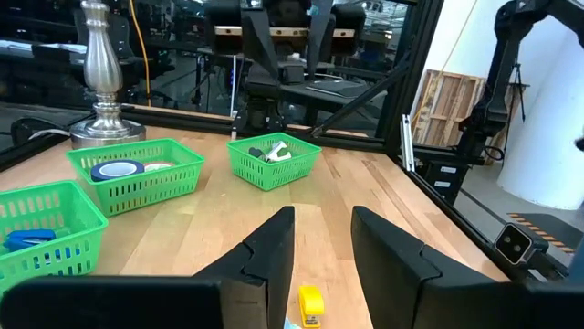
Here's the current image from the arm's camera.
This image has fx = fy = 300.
distance between the surface at [128, 251] and the surface at [559, 206] = 3758 mm
distance between the surface at [195, 107] and the surface at [308, 199] = 3029 mm
distance between the surface at [172, 16] and the surface at [306, 100] = 2460 mm
